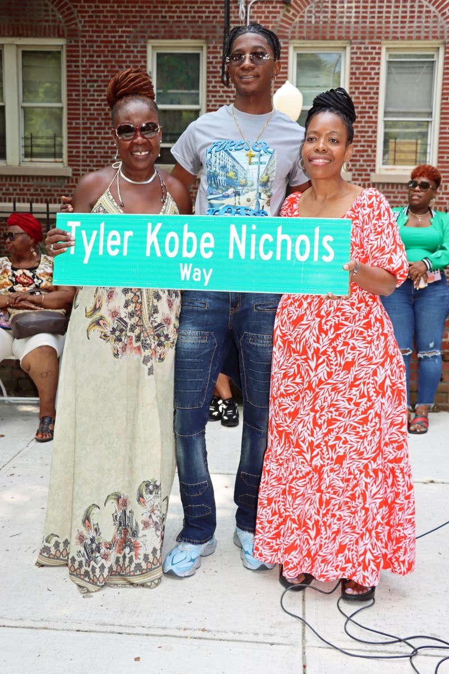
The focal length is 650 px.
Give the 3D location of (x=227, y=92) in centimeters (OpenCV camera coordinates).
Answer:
(5, -406, 1084)

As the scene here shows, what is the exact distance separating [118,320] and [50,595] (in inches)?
46.1

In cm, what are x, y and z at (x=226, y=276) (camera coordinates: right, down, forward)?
(1, -23, 249)

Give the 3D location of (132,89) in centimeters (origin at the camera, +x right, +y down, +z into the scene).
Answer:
(-36, -98, 258)

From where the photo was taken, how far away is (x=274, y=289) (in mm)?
2451

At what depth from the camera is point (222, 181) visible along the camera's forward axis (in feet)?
8.94

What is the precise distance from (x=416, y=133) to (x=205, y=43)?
3.92 meters

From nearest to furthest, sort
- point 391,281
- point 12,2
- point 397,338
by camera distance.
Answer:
point 391,281, point 397,338, point 12,2

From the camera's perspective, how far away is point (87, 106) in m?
11.0

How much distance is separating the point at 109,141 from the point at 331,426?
31.2 ft

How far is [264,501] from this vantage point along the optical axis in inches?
109

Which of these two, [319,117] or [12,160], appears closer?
[319,117]

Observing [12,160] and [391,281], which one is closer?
[391,281]

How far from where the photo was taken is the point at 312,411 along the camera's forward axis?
261 centimetres

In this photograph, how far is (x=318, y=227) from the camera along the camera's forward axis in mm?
2396

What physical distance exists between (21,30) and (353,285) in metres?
10.6

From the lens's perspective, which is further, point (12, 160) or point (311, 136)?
point (12, 160)

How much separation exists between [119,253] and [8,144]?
994cm

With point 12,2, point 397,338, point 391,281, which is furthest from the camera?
point 12,2

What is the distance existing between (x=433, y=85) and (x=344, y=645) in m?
10.8

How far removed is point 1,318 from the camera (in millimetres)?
5117

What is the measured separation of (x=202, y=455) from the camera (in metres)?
2.89

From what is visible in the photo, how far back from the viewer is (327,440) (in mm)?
2596
